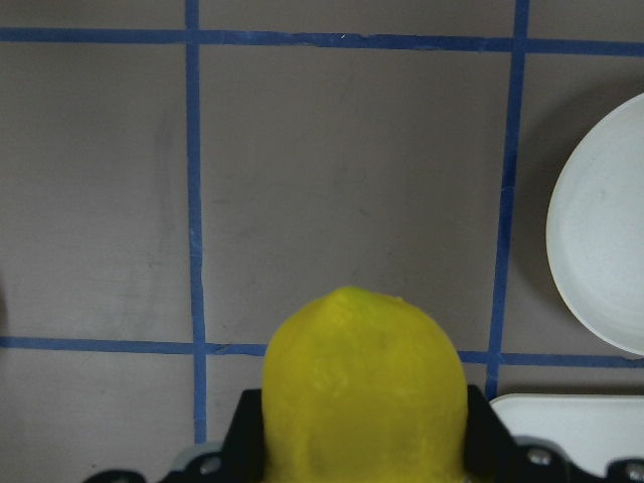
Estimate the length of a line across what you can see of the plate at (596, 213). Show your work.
Real size ≈ 14.9 cm
Edges: (595, 126), (595, 333)
Apparent size = 333 − 126 = 207 px
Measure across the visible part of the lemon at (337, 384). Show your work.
Real size ≈ 5.7 cm
Edges: (263, 384), (466, 384)
Apparent size = 466 − 263 = 203 px
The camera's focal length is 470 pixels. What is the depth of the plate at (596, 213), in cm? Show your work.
Distance = focal length × real size ÷ apparent size = 470 × 14.9 ÷ 207 = 33.8 cm
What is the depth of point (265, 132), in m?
0.350
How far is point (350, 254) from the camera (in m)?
0.365
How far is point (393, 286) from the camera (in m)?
0.369
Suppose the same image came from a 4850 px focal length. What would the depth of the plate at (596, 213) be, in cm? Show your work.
Distance = focal length × real size ÷ apparent size = 4850 × 14.9 ÷ 207 = 349.1 cm
